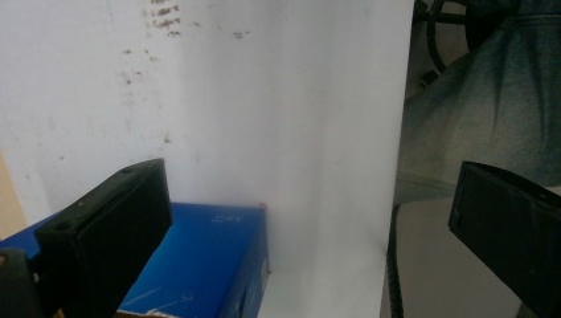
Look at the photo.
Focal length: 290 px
Prompt: What is the distance between the camera and the point at (495, 294)?
Response: Roughly 1.069 metres.

Prompt: Compute the depth of the point at (222, 107) in camera coordinates.
Response: Roughly 0.310 metres.

Prompt: Give me the difference in range between the point at (25, 155) and the point at (361, 93), the first being farther.
Response: Roughly 0.092 metres.

Prompt: How far away does the point at (19, 33) sit from the point where this was shot?
Response: Roughly 0.320 metres.

